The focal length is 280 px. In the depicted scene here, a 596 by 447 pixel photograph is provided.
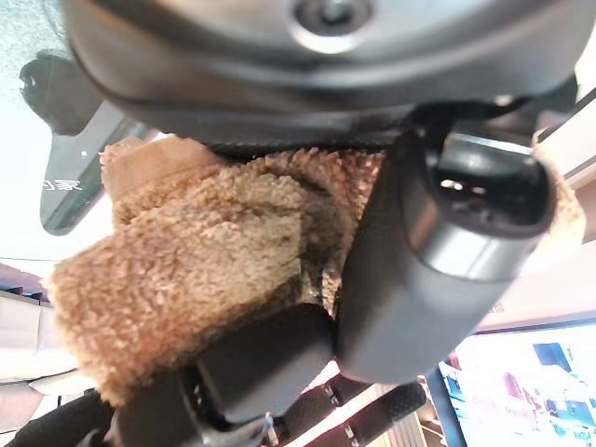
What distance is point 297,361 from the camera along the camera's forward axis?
0.269ft

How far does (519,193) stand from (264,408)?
0.080 metres

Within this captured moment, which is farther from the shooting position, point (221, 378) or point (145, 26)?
point (221, 378)

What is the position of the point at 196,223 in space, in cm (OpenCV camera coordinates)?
(-3.1, -0.3, 7.6)

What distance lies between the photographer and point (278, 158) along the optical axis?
79 millimetres

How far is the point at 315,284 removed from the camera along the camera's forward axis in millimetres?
91

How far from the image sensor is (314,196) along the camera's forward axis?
0.262 feet

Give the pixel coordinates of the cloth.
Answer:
(186,270)

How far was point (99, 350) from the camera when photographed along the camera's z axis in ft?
0.248

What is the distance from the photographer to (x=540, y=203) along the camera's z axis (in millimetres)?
54

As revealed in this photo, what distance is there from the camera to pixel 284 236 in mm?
81

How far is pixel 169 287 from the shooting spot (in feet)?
0.256

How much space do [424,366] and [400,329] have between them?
0.068ft

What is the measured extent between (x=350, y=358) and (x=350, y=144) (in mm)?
64

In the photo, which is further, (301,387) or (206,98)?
(301,387)

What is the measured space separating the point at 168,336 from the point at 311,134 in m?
0.068

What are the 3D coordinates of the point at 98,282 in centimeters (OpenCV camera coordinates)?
(-5.6, 1.2, 7.4)
